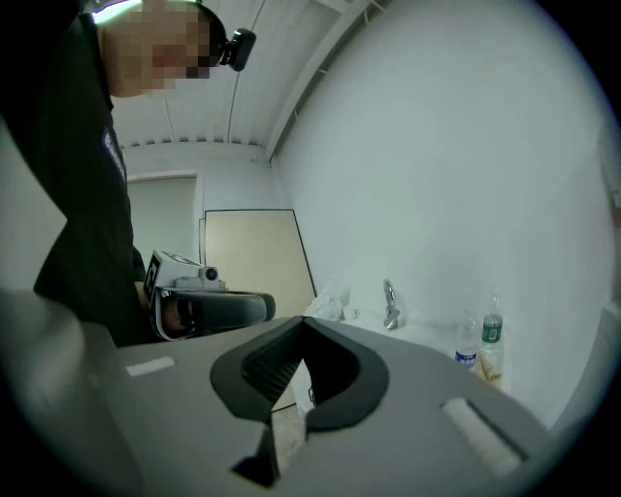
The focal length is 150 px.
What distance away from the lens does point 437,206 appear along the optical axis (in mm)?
481

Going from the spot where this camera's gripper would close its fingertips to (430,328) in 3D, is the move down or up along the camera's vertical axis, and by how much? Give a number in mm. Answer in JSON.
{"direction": "down", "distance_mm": 306}

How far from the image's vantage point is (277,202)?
1842 millimetres

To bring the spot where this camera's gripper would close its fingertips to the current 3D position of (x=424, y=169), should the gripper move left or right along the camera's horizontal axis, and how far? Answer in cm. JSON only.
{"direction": "right", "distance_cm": 50.8}

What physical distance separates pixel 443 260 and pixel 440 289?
12.4 centimetres

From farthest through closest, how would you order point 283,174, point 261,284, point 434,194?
point 283,174 → point 261,284 → point 434,194

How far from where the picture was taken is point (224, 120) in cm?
129.5

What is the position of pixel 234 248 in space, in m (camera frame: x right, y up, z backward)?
(-0.649, -0.019, -1.194)

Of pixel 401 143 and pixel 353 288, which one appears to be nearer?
pixel 401 143

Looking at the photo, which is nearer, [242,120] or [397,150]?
[397,150]

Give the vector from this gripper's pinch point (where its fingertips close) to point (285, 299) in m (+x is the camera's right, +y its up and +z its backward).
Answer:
(-0.198, -0.406, -1.122)

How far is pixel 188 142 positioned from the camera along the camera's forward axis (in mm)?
1388

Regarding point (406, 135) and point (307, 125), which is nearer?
point (406, 135)

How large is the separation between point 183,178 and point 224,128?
32.53 inches

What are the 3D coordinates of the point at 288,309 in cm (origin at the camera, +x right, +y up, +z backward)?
(-17.8, -54.0, -120.8)

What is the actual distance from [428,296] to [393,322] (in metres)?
0.198

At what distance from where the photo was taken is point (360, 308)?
0.875 m

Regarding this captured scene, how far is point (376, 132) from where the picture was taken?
0.661 metres

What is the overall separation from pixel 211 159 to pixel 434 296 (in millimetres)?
2563

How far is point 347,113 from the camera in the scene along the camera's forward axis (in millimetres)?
803

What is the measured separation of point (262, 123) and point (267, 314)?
2.203m

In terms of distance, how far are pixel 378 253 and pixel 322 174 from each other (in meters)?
0.776

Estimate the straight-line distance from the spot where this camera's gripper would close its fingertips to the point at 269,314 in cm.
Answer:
3.4

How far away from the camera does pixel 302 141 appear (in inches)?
52.89

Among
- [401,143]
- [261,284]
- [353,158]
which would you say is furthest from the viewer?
[261,284]

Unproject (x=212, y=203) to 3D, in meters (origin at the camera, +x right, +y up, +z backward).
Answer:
(-1.133, 0.506, -1.496)

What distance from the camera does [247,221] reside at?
52.63 inches
